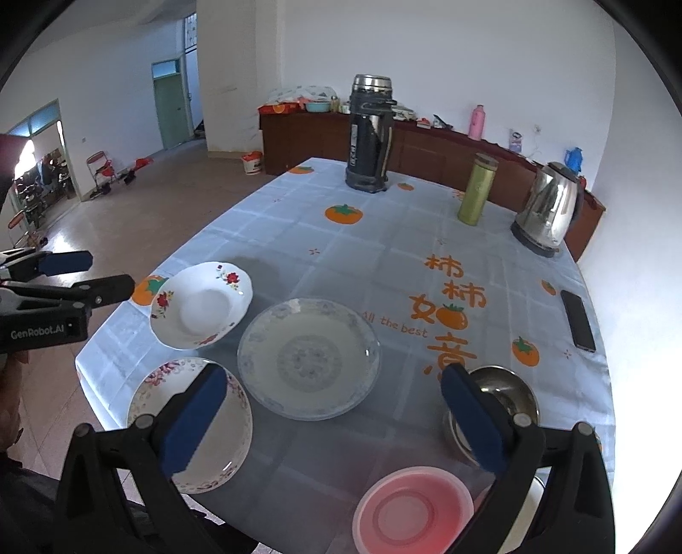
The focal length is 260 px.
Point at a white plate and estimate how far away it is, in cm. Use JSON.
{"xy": [309, 356], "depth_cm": 33.7}
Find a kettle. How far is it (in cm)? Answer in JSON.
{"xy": [541, 226], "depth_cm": 51.6}
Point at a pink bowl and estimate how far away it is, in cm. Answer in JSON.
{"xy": [417, 495], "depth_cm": 21.0}
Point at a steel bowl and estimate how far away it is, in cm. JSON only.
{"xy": [501, 382], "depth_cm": 25.8}
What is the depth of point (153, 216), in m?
2.27
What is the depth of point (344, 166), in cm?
84.3
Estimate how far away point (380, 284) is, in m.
0.44
